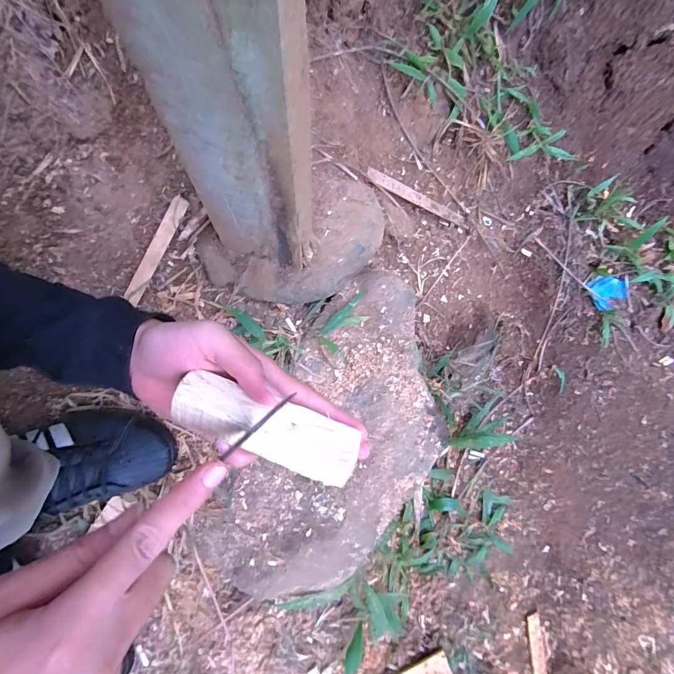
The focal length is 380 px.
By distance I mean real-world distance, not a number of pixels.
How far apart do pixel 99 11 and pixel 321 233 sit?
34.0cm

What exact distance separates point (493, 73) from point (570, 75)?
0.15m

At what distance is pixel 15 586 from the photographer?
0.572 ft

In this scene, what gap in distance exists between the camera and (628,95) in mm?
695

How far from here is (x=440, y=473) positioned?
68.3 centimetres

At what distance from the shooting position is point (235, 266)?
458 millimetres

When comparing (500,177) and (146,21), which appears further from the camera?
(500,177)

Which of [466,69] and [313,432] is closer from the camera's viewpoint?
[313,432]

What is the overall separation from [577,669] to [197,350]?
98.9cm

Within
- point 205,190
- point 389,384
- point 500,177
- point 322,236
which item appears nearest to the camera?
point 205,190

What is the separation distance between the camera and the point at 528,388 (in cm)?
70.7

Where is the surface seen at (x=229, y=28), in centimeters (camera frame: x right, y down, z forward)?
(-5.3, -15.1, 18.4)

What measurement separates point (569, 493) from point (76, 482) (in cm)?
80.3

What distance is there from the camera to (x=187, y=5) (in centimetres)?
17.8

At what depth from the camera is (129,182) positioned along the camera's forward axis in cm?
46.6

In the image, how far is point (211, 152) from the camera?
0.28 m

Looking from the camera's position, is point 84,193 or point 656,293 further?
point 656,293

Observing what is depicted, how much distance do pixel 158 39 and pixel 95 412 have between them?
1.436 ft

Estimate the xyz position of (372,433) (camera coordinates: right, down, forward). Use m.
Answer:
(0.045, 0.121, 0.481)

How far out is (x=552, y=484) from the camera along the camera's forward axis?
718 millimetres

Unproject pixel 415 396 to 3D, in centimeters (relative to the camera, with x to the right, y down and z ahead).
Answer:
(10.2, 7.7, 49.8)

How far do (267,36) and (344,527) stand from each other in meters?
0.47

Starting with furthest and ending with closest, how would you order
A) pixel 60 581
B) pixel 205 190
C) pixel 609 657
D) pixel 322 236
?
pixel 609 657 > pixel 322 236 > pixel 205 190 > pixel 60 581
